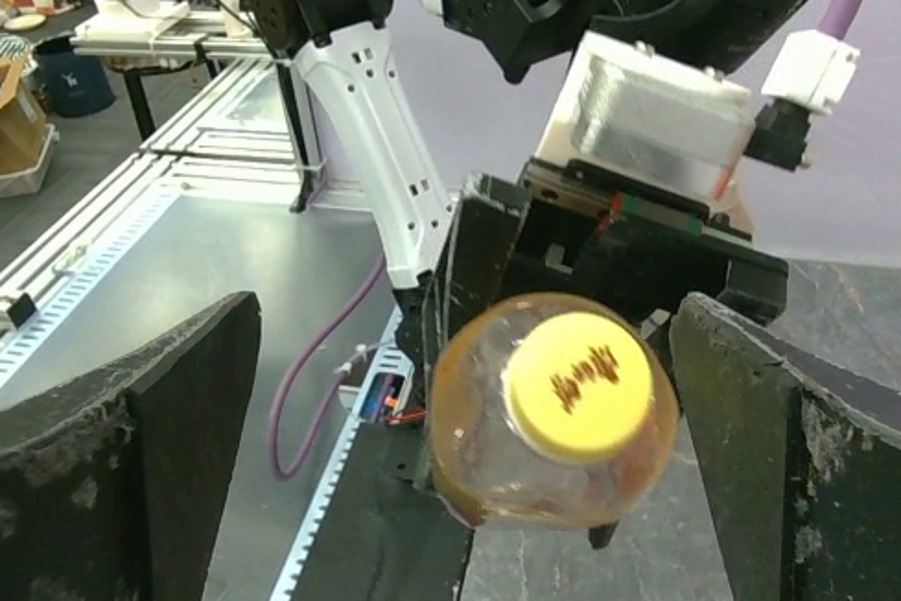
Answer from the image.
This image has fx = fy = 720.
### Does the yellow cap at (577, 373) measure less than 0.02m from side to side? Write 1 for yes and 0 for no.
0

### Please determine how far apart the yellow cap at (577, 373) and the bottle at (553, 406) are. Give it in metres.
0.009m.

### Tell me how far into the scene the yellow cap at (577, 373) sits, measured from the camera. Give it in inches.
6.0in.

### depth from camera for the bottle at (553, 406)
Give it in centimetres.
14.9cm.

